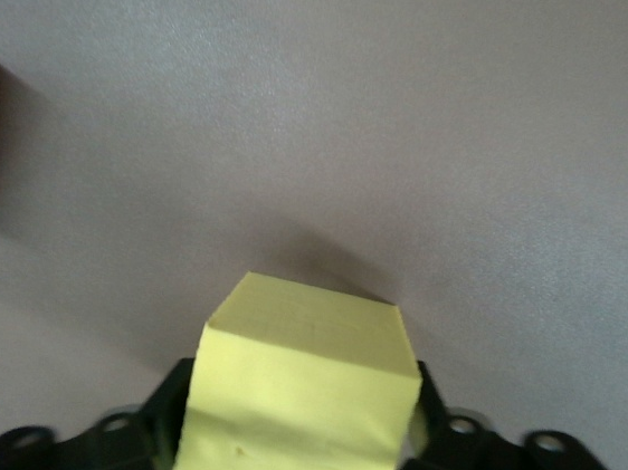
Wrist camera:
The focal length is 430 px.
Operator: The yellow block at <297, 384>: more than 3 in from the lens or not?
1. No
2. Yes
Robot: 2.
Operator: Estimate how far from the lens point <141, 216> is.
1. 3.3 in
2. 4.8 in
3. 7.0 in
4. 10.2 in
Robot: 3.
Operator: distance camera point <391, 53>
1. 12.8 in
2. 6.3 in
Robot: 2.
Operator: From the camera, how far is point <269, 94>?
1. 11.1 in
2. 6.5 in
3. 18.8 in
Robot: 2.
